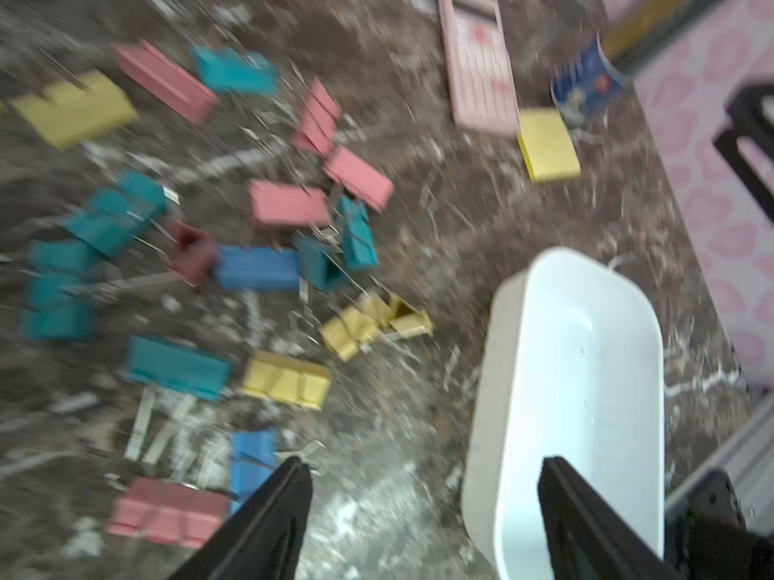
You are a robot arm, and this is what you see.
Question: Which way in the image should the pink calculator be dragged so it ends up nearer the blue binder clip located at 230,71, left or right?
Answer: left

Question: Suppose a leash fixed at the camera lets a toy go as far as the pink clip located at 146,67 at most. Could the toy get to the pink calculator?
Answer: no

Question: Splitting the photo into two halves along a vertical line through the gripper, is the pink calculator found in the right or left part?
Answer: right

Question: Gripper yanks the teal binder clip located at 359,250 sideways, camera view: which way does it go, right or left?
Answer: right

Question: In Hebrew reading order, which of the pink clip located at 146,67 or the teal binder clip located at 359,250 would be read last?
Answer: the pink clip

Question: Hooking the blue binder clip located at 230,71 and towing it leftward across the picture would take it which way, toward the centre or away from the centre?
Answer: away from the centre

